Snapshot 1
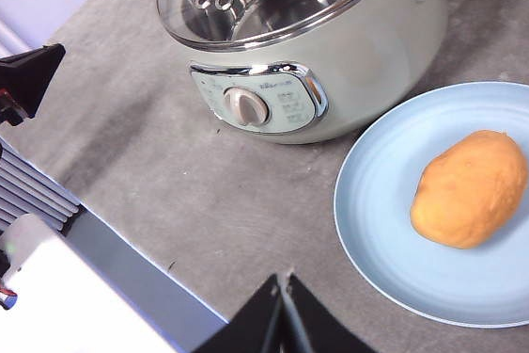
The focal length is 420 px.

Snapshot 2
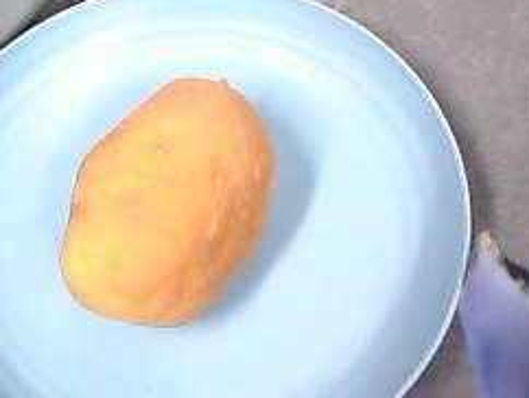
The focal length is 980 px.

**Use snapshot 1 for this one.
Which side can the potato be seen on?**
right

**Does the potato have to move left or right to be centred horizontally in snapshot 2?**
right

